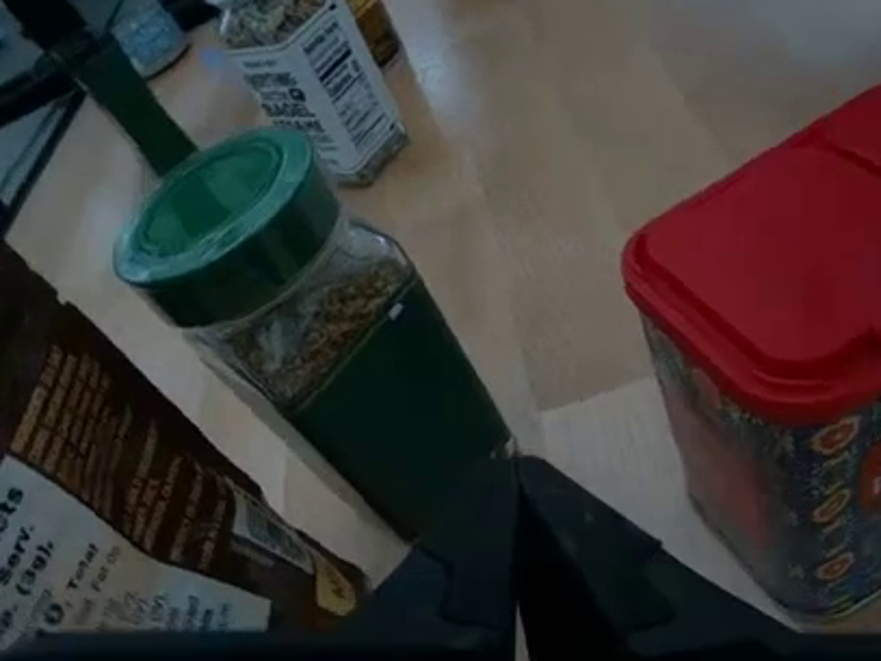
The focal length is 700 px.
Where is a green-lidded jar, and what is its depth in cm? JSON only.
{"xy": [291, 289], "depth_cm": 12.9}
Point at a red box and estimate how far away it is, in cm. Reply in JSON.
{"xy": [877, 284], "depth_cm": 9.5}
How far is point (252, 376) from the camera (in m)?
0.139
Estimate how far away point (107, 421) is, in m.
0.125
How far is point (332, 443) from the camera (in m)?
0.153
